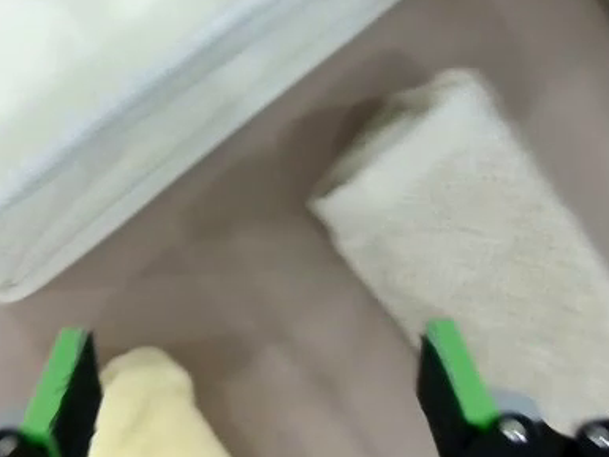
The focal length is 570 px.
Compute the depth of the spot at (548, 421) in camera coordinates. 21.9 cm or so.
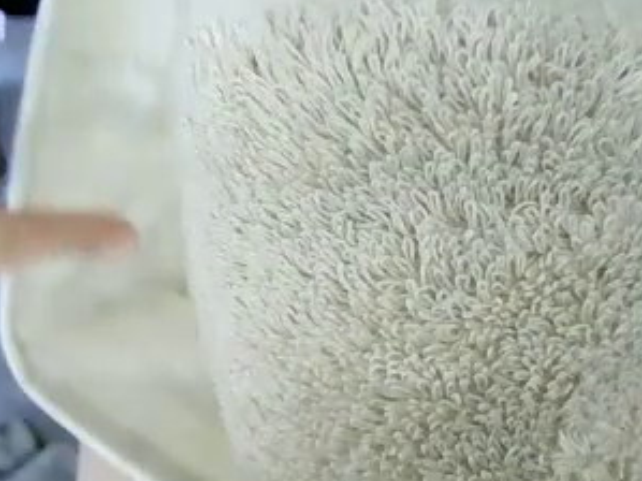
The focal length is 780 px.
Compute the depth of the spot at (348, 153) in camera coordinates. 8.1 cm or so.
